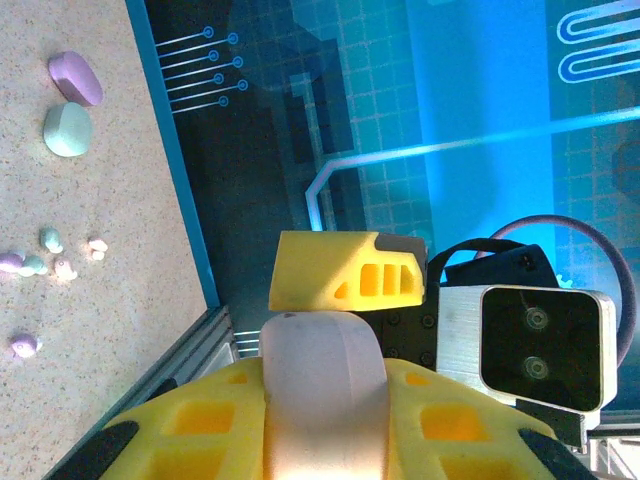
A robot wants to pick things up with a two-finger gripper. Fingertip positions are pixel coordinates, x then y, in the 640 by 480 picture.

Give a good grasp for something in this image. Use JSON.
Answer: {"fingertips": [[32, 104], [87, 154]]}

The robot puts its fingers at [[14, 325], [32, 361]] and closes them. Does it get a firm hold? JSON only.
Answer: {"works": true}

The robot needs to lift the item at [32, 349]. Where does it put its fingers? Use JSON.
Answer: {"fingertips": [[15, 324], [33, 362]]}

